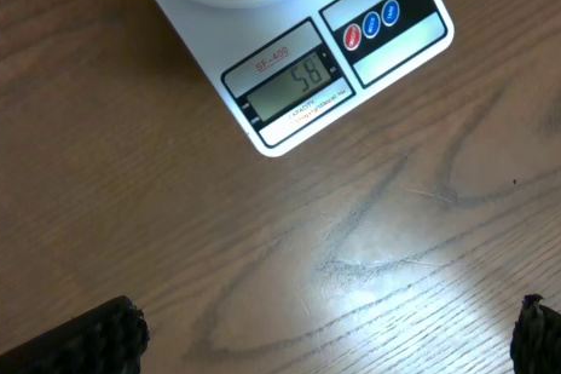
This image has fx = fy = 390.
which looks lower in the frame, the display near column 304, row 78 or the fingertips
the fingertips
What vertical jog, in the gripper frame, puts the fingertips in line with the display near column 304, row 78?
up: 2.6 cm
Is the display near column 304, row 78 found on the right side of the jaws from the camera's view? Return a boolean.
false
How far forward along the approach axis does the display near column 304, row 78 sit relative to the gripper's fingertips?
18.3 cm
